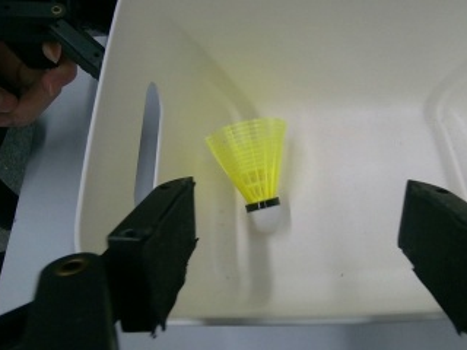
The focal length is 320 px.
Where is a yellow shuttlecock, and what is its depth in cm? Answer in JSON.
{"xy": [244, 145], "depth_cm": 24.3}
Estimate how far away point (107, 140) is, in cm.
13.4
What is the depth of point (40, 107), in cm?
22.6
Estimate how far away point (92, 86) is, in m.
0.318
